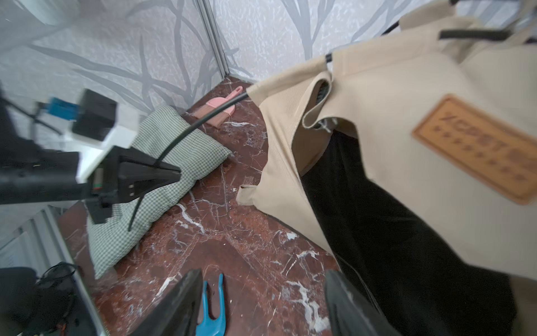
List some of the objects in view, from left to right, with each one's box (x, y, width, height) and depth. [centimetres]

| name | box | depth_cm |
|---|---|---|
| green checkered pillow | [87, 106, 144, 173] | 49.0 |
| pink dustpan | [192, 86, 51, 42] | 62.1 |

